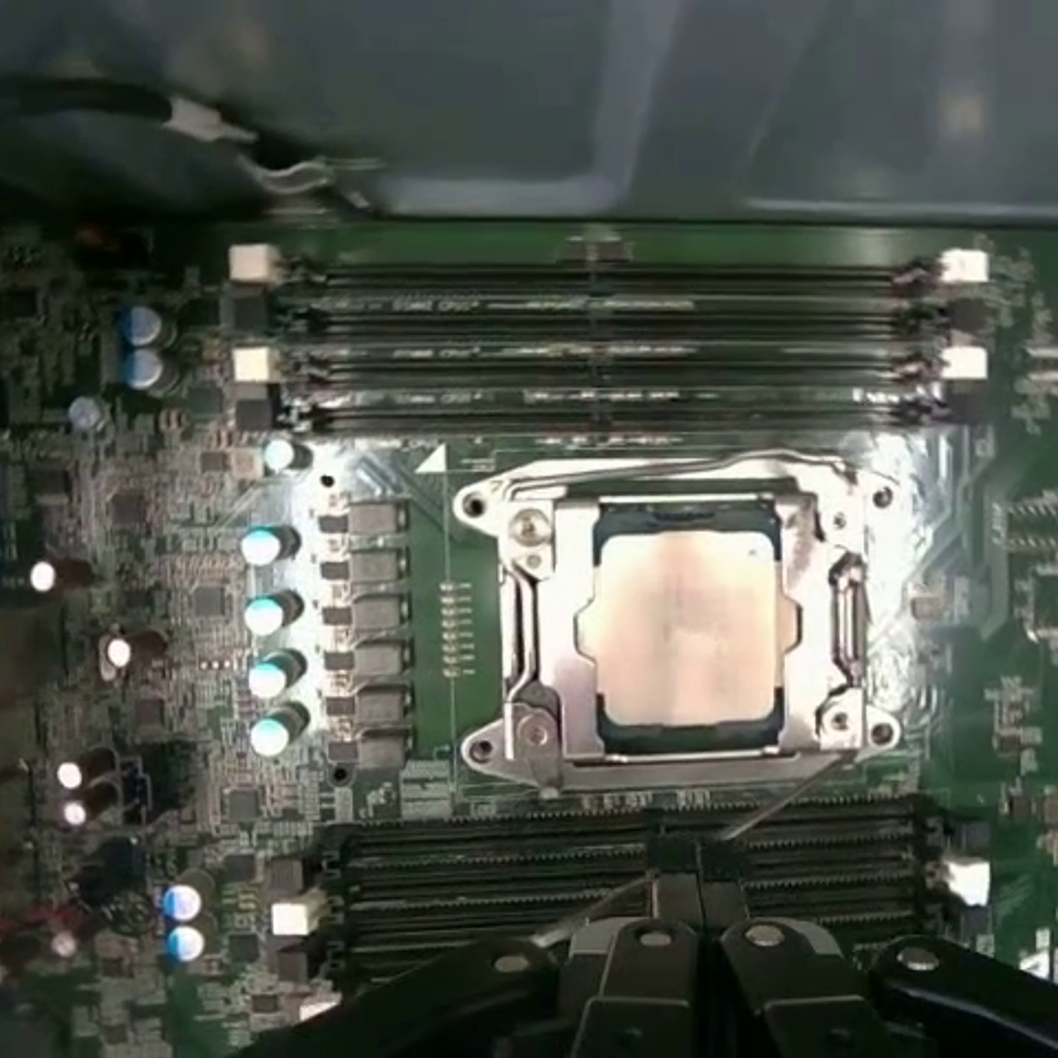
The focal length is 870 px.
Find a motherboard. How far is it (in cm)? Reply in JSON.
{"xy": [406, 571], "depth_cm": 19.7}
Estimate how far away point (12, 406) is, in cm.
18.8
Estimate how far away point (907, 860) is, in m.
0.209
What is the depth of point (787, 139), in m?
0.159
